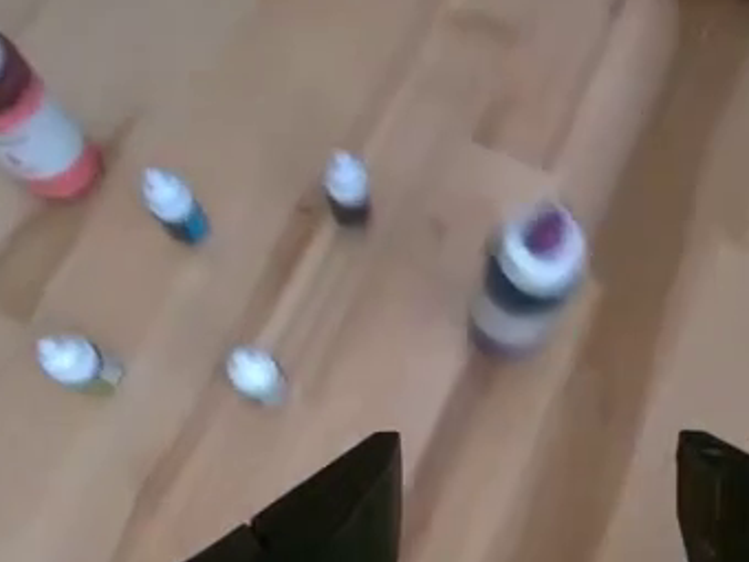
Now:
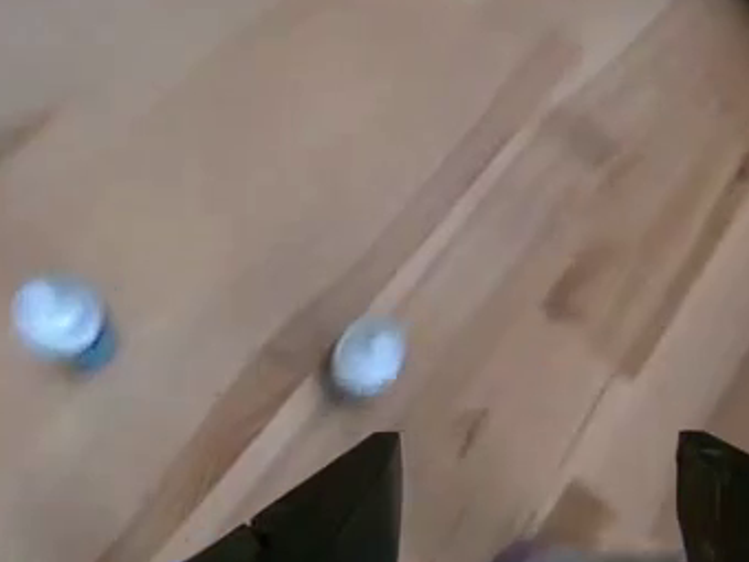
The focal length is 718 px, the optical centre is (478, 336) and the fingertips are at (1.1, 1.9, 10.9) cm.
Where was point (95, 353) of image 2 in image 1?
[197, 228]
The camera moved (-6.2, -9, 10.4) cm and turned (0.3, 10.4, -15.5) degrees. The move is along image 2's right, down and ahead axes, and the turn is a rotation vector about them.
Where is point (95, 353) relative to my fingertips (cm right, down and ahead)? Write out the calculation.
Match in image 1: (197, 228)
Lens distortion: small
Corrected for the turn = (197, 228) rotated by (-0.3, -10.4, 15.5) degrees = (79, 126)
Disparity in y = 126 - 353 = -227 px
Pixels from centre = 126 - 336 = -210 px
Depth = (focal length × move down - pixels from centre × move ahead) / disparity = (718 × (-9) - (-210) × 10.4) / (-227) = (-6462 - (-2184)) / (-227) = -4278 / (-227) = 18.8 cm
Right of the camera = (x - centre x) × depth / focal length = (95 - 478) × 18.8 / 718 = -10.0 cm
Down from the camera = (y - centre y) × depth / focal length = (353 - 336) × 18.8 / 718 = 0.4 cm
Offset = (right, down, depth) - fingertips = (-10.0, 0.4, 18.8) - (1.1, 1.9, 10.9) = (-11.1, -1.5, 7.9) cm
Between the fingers? no
